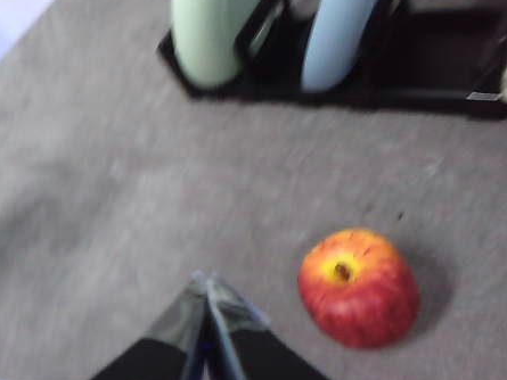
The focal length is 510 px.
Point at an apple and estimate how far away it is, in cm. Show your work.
Pixel: (359, 292)
Opposite edges: (324, 239), (393, 341)
Apparent size = √((393 - 324)² + (341 - 239)²) = 123 px
True size ≈ 7.3 cm
Distance from the camera = focal length · true size / apparent size = 510 · 7.3 / 123 = 30.3 cm
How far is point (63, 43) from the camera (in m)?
0.858
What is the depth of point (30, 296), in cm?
52.2
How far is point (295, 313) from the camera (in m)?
0.383
